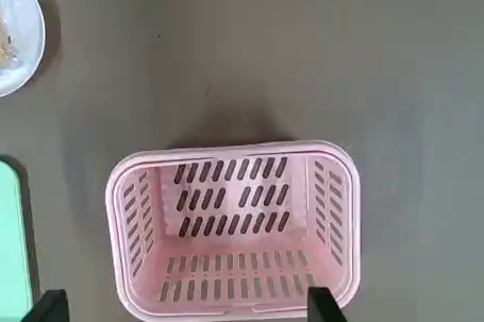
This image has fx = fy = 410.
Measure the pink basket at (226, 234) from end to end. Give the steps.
Physical size ≈ 27.2 cm
Edge pixels: (112, 241), (358, 225)
Size in pixels = √((358 - 112)² + (241 - 225)²) = 247 px
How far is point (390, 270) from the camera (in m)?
0.611
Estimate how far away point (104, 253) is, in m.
0.623
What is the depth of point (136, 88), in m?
0.578
